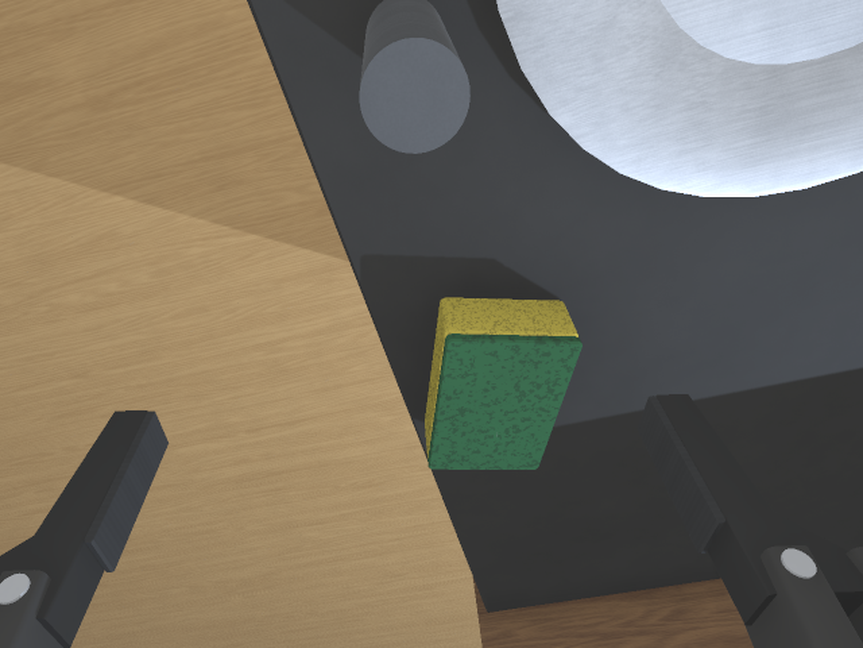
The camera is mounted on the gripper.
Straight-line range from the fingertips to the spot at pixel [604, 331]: 9.5 in.
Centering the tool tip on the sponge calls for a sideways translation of 2.2 in to the right.
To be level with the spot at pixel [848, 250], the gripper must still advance 6.7 in.
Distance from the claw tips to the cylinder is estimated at 3.8 in.
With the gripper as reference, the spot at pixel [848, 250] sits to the right.
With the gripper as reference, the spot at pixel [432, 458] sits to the right.
